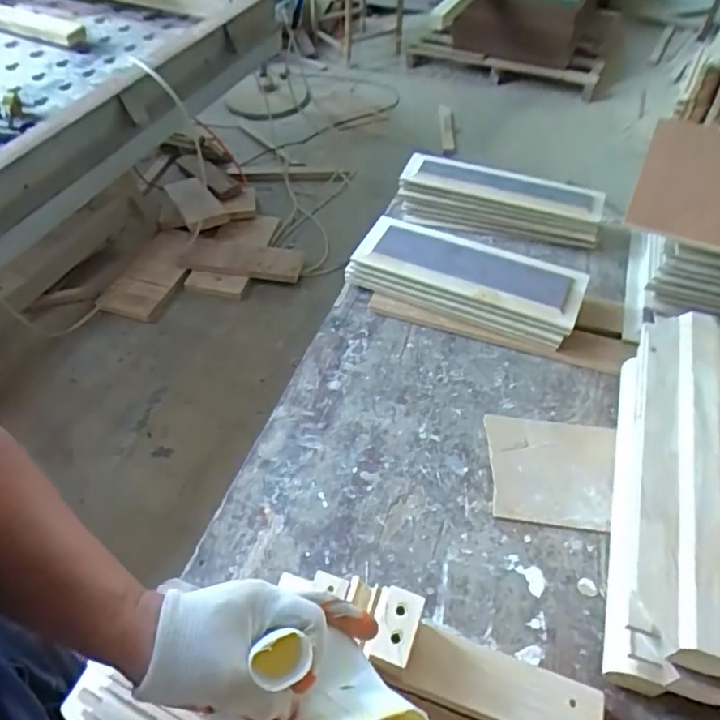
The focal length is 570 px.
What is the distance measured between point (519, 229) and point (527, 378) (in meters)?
0.31

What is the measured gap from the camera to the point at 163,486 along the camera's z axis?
1.53 metres

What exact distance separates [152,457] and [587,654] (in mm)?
1261

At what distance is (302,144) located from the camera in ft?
8.05

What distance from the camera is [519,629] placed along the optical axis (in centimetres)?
62.2

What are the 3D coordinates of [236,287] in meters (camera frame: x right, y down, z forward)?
(-0.427, -0.250, 1.967)

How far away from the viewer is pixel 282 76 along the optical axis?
2382 millimetres

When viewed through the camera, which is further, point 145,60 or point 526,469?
point 145,60

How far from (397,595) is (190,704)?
263 millimetres

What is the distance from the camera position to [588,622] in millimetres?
625

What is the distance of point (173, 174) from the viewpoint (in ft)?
7.25

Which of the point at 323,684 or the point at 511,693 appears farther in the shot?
the point at 511,693

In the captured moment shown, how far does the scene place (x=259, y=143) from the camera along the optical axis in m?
2.45

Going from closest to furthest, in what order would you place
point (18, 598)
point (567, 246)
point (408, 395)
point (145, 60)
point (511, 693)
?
point (18, 598), point (511, 693), point (408, 395), point (567, 246), point (145, 60)

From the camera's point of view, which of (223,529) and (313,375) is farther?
(313,375)

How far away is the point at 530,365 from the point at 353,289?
1.002 ft

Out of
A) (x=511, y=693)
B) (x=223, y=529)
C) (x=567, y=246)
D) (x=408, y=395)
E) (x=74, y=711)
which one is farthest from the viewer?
(x=567, y=246)

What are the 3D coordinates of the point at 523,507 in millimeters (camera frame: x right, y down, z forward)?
(203, 182, 706)

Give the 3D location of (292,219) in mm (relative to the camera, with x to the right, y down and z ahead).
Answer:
(-252, -524, 2124)

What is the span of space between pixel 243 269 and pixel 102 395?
0.62m

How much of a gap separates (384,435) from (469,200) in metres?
0.47

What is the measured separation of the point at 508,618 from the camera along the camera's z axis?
0.63 metres

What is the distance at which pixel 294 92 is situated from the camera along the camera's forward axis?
2.48 meters
